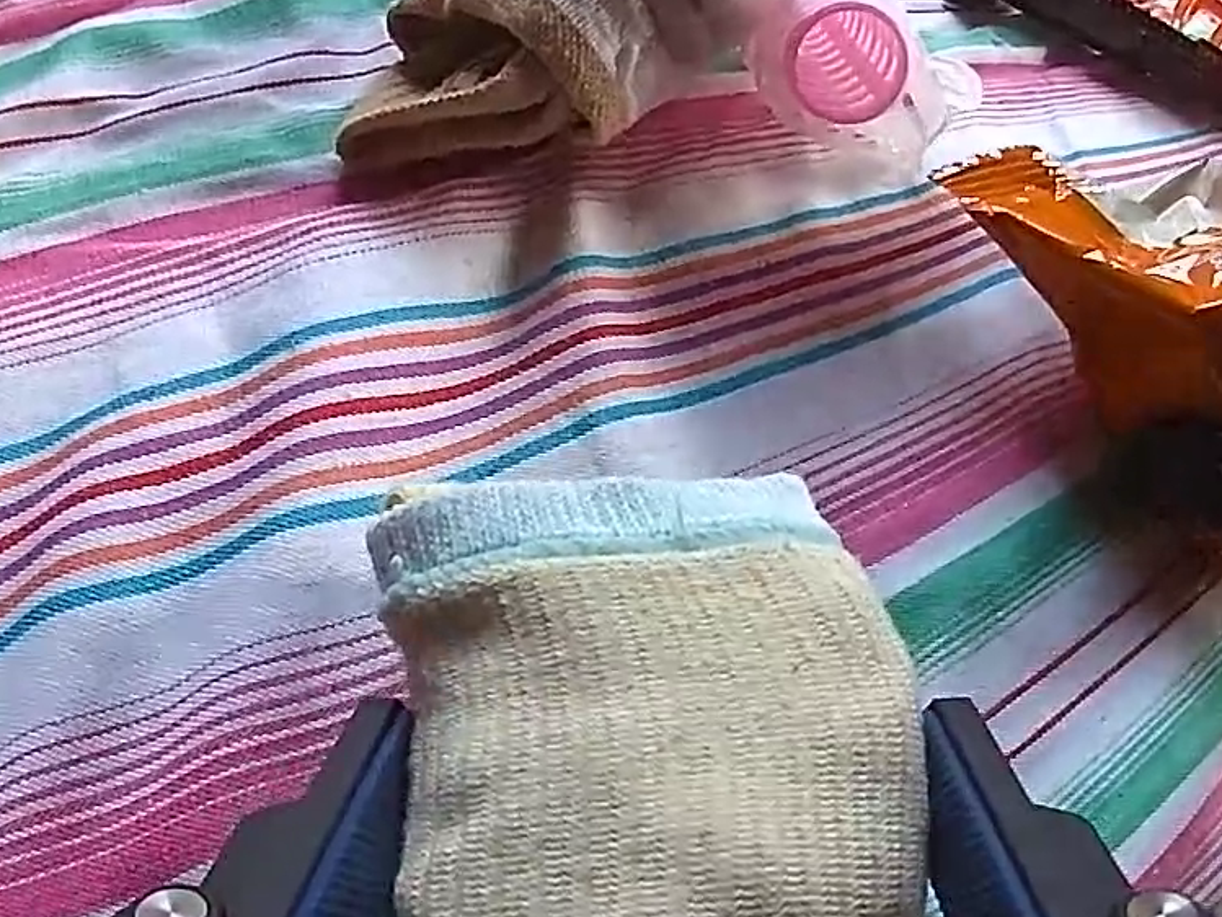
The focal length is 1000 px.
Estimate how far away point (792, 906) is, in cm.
9.1
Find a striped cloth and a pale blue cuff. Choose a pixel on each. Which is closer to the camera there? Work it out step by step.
Striped cloth: pixel (53, 374), depth ~ 13.8 cm
Pale blue cuff: pixel (460, 529), depth ~ 11.1 cm
Comparison: 11.1 < 13.8
Answer: pale blue cuff
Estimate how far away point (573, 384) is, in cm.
16.3
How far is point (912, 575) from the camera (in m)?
0.162
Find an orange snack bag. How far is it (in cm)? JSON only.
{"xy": [1204, 301], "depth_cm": 15.9}
